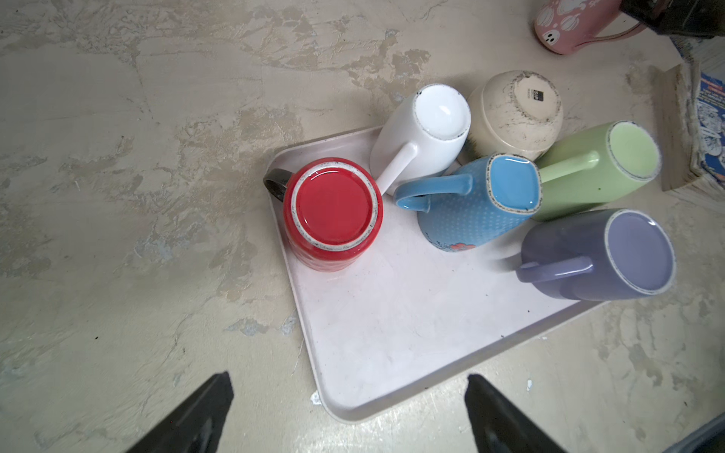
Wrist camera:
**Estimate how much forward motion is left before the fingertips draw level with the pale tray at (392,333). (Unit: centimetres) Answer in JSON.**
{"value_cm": 12.3}

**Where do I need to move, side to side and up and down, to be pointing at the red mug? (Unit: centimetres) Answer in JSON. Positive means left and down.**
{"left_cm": 1.3, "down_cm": -0.6}

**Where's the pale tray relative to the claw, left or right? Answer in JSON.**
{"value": "right"}

